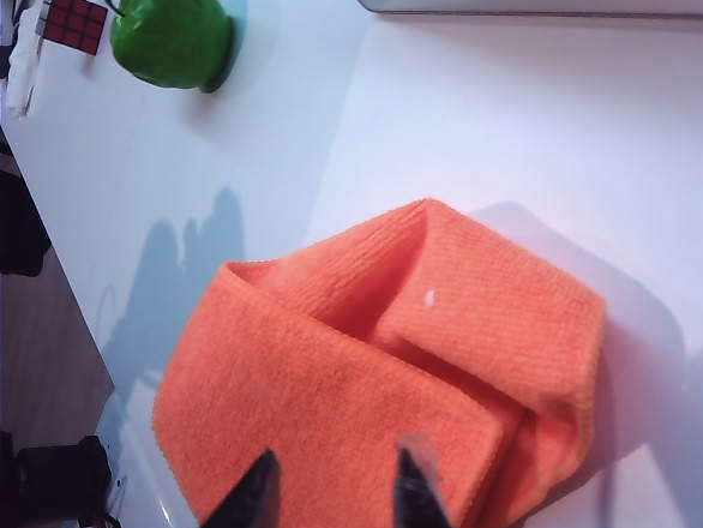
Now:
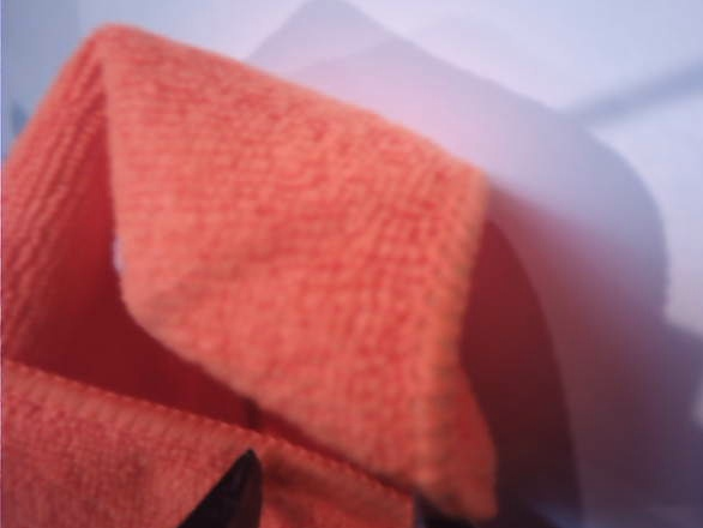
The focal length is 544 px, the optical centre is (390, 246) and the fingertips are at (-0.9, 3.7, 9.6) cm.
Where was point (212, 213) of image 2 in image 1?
[493, 287]
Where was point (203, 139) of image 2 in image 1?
[486, 257]
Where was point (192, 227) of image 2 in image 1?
[484, 291]
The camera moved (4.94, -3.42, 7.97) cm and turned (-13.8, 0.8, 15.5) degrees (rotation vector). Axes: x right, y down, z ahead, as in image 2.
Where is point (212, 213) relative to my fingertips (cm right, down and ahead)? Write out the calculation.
Same point in image 1: (493, 287)
Lens distortion: small
Corrected for the turn = (493, 287) rotated by (13.8, -0.8, -15.5) degrees = (476, 128)
Disparity in x = 476 − 212 = 264 px
Pixels from centre = 476 − 390 = 86 px
Depth = (focal length × move right − pixels from centre × move ahead) ÷ disparity = (544 × 4.94 − 86 × 7.97) ÷ 264 = (2687.36 − 685.42) ÷ 264 = 2001.94 ÷ 264 = 7.6 cm
Right of the camera = (x − centre x) × depth ÷ focal length = (212 − 390) × 7.6 ÷ 544 = -2.5 cm
Down from the camera = (y − centre y) × depth ÷ focal length = (213 − 246) × 7.6 ÷ 544 = -0.5 cm
Offset = (right, down, depth) − fingertips = (-2.5, -0.5, 7.6) − (-0.9, 3.7, 9.6) = (-1.6, -4.2, -2.0) cm
Between the fingers? no
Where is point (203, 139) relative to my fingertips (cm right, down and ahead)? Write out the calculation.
Same point in image 1: (486, 257)
Lens distortion: small
Corrected for the turn = (486, 257) rotated by (13.8, -0.8, -15.5) degrees = (462, 100)
Disparity in x = 462 − 203 = 259 px
Pixels from centre = 462 − 390 = 72 px
Depth = (focal length × move right − pixels from centre × move ahead) ÷ disparity = (544 × 4.94 − 72 × 7.97) ÷ 259 = (2687.36 − 573.84) ÷ 259 = 2113.52 ÷ 259 = 8.2 cm
Right of the camera = (x − centre x) × depth ÷ focal length = (203 − 390) × 8.2 ÷ 544 = -2.8 cm
Down from the camera = (y − centre y) × depth ÷ focal length = (139 − 246) × 8.2 ÷ 544 = -1.6 cm
Offset = (right, down, depth) − fingertips = (-2.8, -1.6, 8.2) − (-0.9, 3.7, 9.6) = (-1.9, -5.3, -1.4) cm
Between the fingers? no
